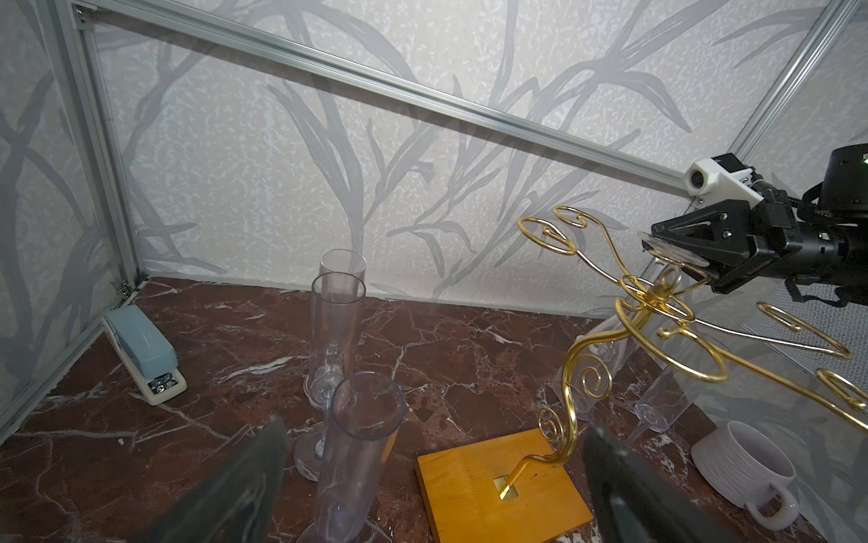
* **the blue stapler horizontal side vs hand:** left
* **forward TCP travel left to the blue stapler (m):** 0.228
